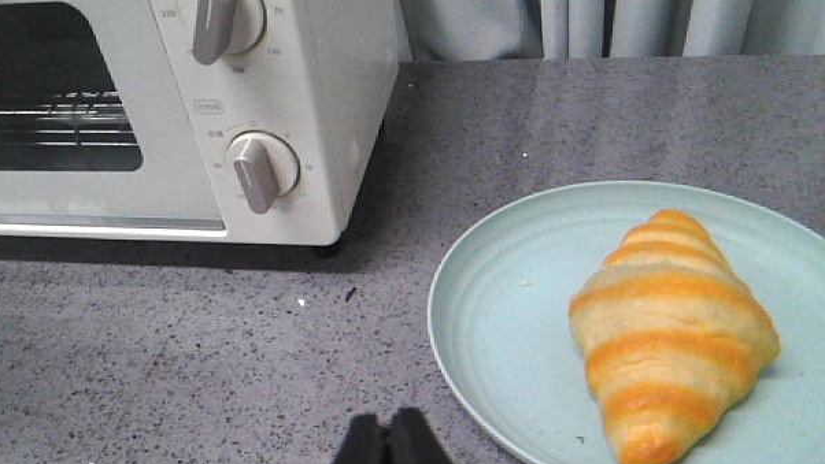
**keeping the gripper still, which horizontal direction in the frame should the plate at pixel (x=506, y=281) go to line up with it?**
left

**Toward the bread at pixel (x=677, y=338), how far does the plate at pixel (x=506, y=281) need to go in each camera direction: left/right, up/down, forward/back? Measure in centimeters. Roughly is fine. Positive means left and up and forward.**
(-5, -2, -9)

